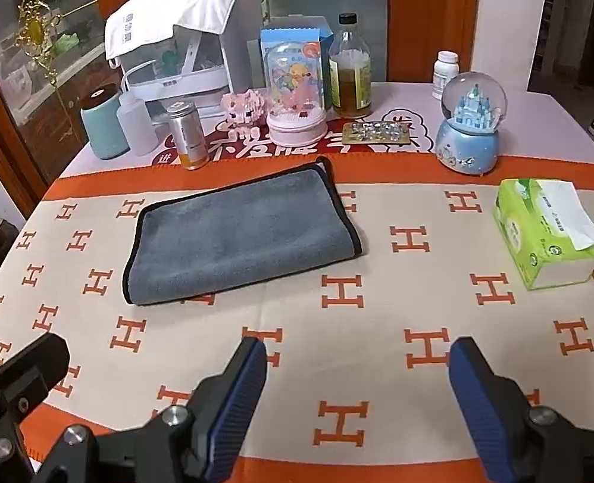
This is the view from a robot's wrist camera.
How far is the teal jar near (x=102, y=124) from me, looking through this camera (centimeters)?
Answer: Estimated at 64.8 centimeters.
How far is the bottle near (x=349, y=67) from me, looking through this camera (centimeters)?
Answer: Estimated at 58.3 centimeters.
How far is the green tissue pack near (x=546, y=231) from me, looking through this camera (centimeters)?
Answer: Estimated at 33.9 centimeters.
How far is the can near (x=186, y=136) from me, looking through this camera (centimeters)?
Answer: Estimated at 57.3 centimeters.
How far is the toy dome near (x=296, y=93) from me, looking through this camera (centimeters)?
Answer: Estimated at 58.3 centimeters.
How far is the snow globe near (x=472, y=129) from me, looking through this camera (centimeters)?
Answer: Estimated at 46.5 centimeters.
